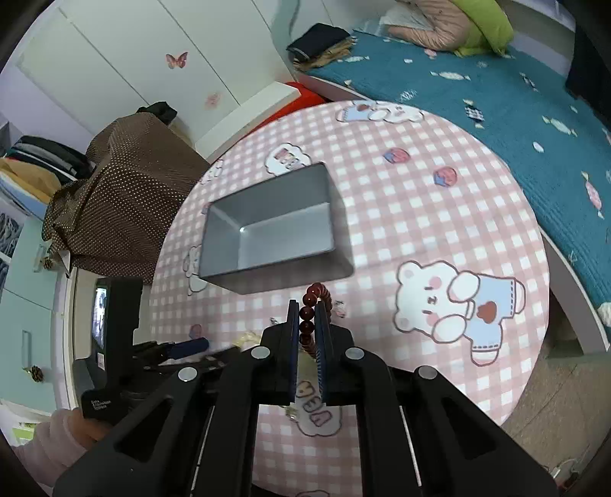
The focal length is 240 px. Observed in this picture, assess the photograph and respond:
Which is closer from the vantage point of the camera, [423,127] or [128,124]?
[423,127]

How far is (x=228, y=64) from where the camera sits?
960 millimetres

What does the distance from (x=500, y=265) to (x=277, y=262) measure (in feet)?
0.681

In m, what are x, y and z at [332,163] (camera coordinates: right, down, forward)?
(0.036, -0.112, 0.294)

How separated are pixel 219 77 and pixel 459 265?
140.9 centimetres

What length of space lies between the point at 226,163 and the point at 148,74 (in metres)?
1.076

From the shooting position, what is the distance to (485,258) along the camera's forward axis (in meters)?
0.176

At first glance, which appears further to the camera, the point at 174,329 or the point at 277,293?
the point at 174,329

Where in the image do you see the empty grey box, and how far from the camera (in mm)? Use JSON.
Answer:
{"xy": [267, 226], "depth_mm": 292}

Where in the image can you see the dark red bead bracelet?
[311, 306]

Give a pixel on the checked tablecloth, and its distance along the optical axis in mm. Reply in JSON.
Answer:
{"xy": [401, 214], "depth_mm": 230}

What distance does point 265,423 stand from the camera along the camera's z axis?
0.649 ft

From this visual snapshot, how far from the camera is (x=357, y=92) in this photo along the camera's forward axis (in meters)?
0.804

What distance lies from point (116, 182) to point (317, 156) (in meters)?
0.597

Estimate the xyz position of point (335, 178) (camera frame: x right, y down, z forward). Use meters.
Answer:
(0.038, -0.087, 0.282)

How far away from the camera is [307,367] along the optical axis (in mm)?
208

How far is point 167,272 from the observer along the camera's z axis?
0.351 metres

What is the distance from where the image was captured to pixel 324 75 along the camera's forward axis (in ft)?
3.024

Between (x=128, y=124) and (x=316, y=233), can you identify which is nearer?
(x=316, y=233)

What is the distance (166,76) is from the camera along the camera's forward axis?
834 mm
